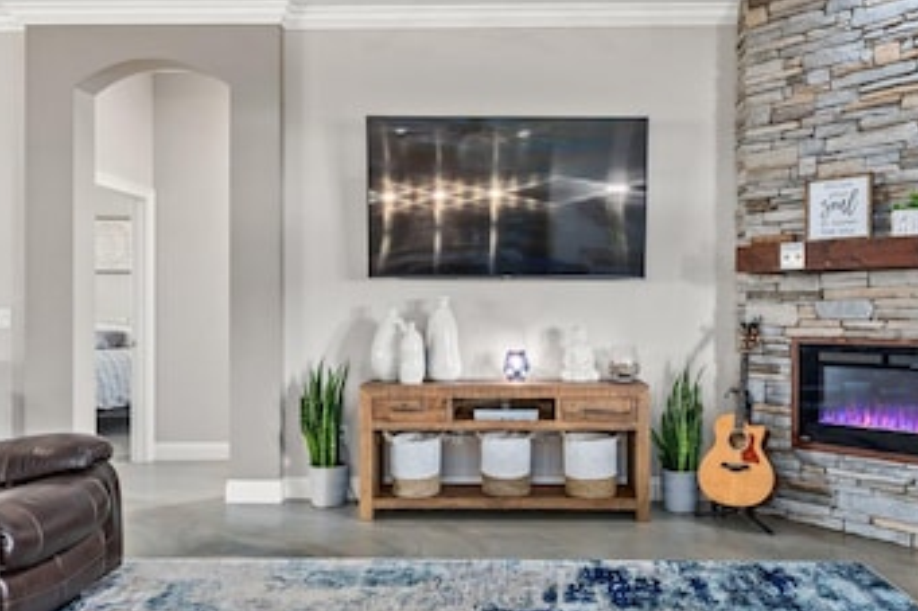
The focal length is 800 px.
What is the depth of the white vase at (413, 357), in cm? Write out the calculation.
Edges: (411, 322), (411, 385)
Physical span ≈ 36.3 cm
Span in pixels = 385 - 322 = 63 px
Depth = focal length * physical span / span in pixels = 800 * 36.3 / 63 = 461.0 cm
